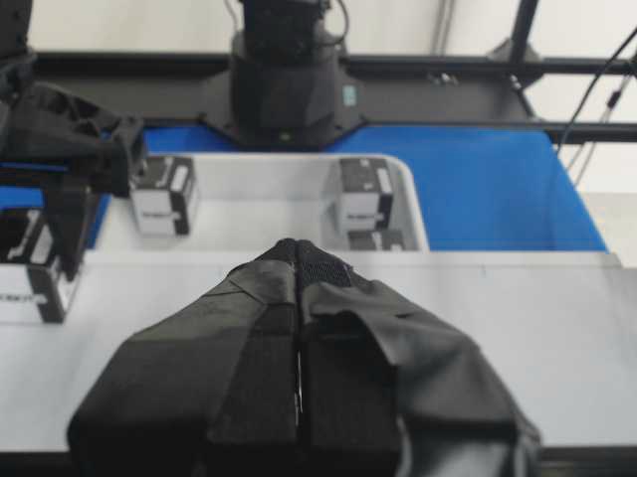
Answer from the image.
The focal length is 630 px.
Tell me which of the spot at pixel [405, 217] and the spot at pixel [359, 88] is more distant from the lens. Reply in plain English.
Of the spot at pixel [405, 217] and the spot at pixel [359, 88], the one with the larger depth is the spot at pixel [359, 88].
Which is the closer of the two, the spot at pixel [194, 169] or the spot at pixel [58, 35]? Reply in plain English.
In the comparison between the spot at pixel [194, 169] and the spot at pixel [58, 35], the closer to the camera is the spot at pixel [194, 169].
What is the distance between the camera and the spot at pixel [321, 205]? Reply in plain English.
From where the picture was taken, the spot at pixel [321, 205] is about 65.6 centimeters away.
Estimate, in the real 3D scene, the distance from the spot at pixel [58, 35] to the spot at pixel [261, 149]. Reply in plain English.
From the spot at pixel [58, 35] to the spot at pixel [261, 149] it is 103.4 centimeters.
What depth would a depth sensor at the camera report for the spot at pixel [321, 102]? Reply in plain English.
The distance from the camera to the spot at pixel [321, 102] is 73.7 centimeters.
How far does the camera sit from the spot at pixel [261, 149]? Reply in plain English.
The spot at pixel [261, 149] has a depth from the camera of 70.6 centimeters.
